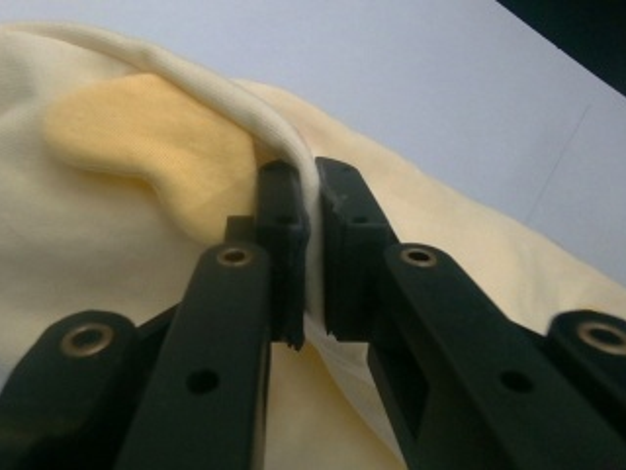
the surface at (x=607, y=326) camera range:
6.9 centimetres.
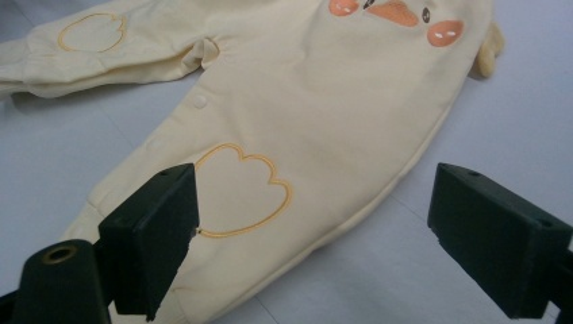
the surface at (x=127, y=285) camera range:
6.5 centimetres.
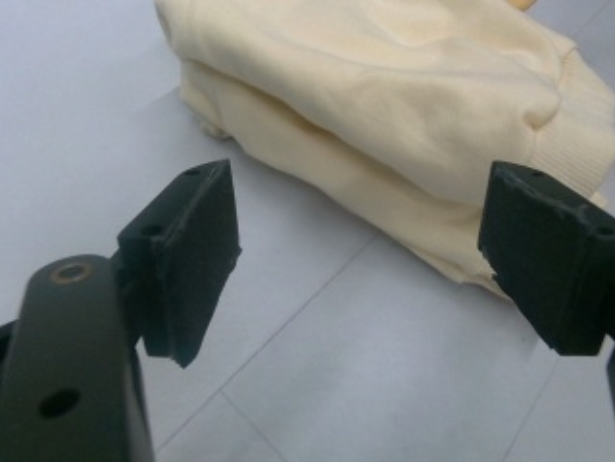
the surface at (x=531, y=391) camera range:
16.1 centimetres.
